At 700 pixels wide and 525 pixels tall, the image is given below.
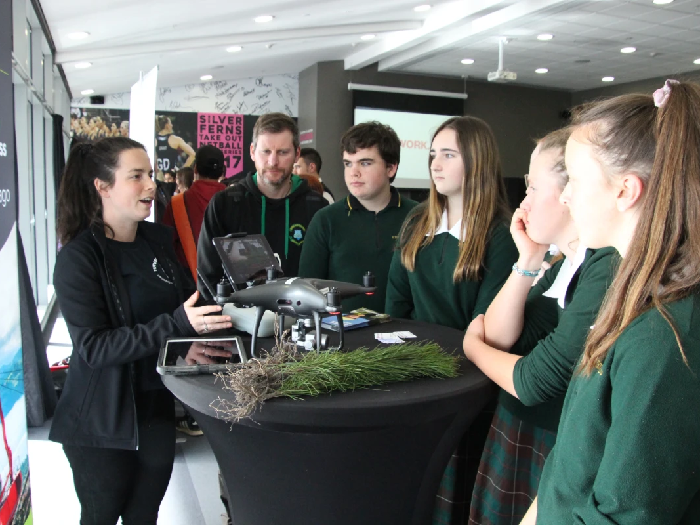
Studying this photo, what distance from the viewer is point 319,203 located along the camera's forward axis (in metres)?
2.83

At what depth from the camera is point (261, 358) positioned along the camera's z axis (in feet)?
4.46

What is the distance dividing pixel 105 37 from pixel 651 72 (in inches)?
313

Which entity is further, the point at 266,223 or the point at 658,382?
the point at 266,223

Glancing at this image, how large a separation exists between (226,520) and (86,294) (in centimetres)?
104

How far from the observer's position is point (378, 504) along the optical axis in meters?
1.33

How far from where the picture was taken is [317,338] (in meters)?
1.36

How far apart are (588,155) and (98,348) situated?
4.27 ft

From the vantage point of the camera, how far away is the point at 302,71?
10071mm

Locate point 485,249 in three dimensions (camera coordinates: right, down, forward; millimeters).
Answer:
(414, -39, 1831)

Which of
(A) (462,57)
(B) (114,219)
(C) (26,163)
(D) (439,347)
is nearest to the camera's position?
(D) (439,347)

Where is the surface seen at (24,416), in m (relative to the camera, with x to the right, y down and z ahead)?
(-0.92, 0.44, 1.66)

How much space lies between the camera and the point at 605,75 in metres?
9.76

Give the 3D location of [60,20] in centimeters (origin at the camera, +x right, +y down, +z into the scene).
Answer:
(-254, -212, 513)

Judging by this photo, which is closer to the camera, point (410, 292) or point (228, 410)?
point (228, 410)

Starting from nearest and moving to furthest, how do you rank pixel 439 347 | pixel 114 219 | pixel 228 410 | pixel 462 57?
pixel 228 410, pixel 439 347, pixel 114 219, pixel 462 57

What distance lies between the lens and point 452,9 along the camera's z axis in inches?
269

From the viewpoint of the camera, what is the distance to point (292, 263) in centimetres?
276

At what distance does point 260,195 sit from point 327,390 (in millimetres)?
1642

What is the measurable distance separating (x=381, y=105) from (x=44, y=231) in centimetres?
563

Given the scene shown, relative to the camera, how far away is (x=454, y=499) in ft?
5.89

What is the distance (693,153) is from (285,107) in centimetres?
995
